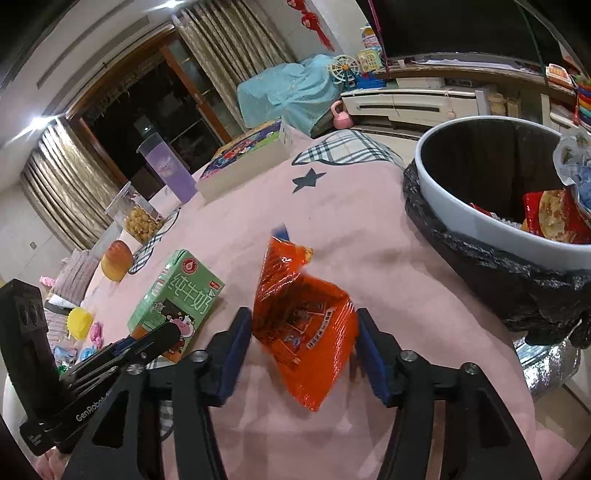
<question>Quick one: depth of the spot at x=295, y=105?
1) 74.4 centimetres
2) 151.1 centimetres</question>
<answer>2</answer>
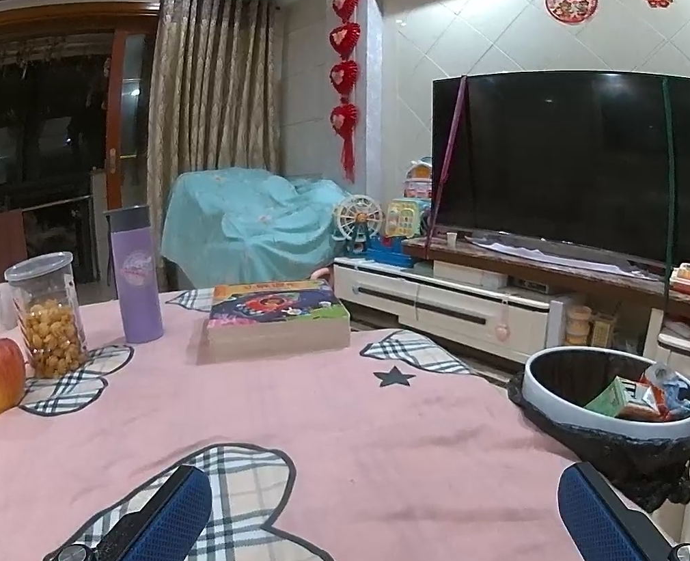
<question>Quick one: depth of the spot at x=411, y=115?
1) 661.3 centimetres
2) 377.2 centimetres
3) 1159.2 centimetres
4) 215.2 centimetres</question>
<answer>4</answer>
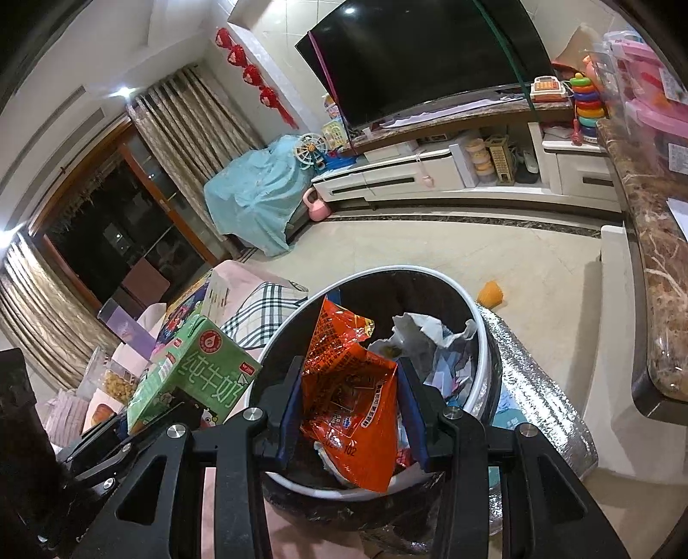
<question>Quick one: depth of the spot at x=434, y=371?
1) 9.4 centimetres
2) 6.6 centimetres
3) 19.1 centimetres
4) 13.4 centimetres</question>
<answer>4</answer>
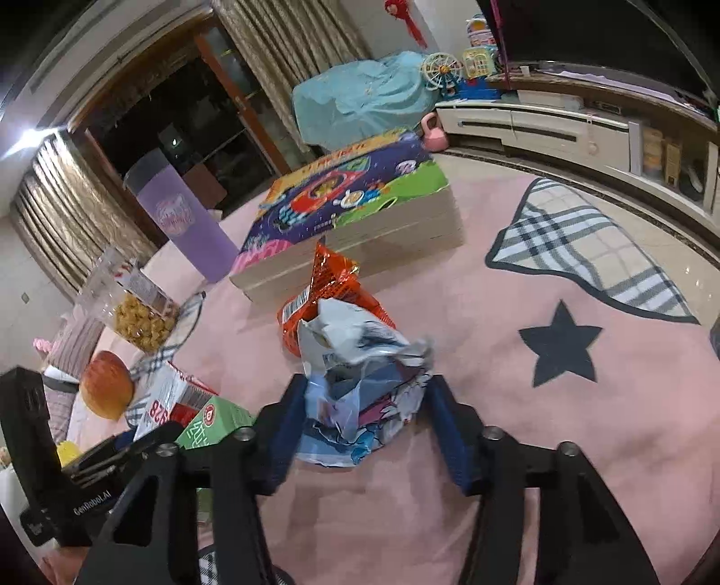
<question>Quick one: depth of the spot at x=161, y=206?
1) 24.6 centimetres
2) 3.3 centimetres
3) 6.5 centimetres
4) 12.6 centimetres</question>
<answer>1</answer>
